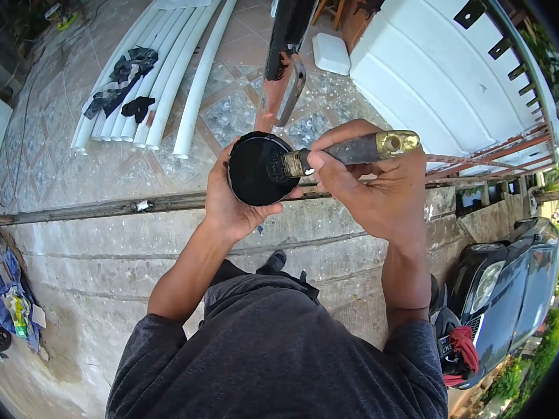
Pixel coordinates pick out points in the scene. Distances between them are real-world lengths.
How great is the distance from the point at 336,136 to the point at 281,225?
49.72 inches

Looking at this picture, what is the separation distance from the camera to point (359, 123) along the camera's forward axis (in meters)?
0.138

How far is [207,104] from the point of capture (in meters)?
1.179

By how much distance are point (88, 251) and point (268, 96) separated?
1.704 metres

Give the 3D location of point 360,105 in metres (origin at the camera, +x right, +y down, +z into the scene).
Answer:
(0.626, -0.774, 1.400)

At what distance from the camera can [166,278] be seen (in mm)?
286

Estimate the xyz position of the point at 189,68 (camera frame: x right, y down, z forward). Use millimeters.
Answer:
(-582, -942, 1120)

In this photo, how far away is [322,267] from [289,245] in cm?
29.6

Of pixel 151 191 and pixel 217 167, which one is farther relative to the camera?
pixel 151 191

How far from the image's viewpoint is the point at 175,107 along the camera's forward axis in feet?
3.807

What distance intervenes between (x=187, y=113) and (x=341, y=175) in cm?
115.4

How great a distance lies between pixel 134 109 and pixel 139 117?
0.070 metres

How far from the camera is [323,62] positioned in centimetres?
123.3

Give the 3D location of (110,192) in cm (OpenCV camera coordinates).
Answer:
(-115.6, -10.7, 114.3)

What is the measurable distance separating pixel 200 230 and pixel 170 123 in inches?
44.38

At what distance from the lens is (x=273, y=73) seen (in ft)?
0.863

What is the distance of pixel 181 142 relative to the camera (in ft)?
3.435

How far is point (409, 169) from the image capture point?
4.99 inches

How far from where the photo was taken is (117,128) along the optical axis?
94.1cm
